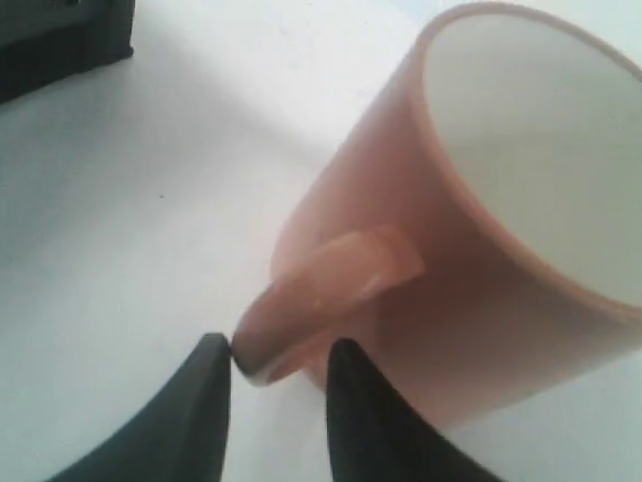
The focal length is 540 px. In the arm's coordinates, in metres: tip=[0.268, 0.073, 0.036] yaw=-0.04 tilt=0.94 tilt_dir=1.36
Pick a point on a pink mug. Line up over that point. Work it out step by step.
Pink mug: pixel (465, 300)
Going straight down, the gripper lands at: (248, 445)
Error right in the image: about 0.027 m
Error up in the image: about 0.013 m
Image right, in the arm's axes = (cos(yaw), sin(yaw)) = (cos(-0.04), sin(-0.04)) = (0.999, -0.040)
Image up, in the arm's axes = (-sin(yaw), cos(yaw)) = (0.040, 0.999)
Move = error right * image right + error up * image up = 0.027 * (0.999, -0.040) + 0.013 * (0.040, 0.999) = (0.027, 0.012) m
Goal = tip + move = (0.268, 0.073) + (0.027, 0.012) = (0.295, 0.085) m
Distance to move = sqrt(0.027^2 + 0.012^2) = 0.030 m
Lined up before the move (within 0.02 m)? 0.030 >= 0.02, so no
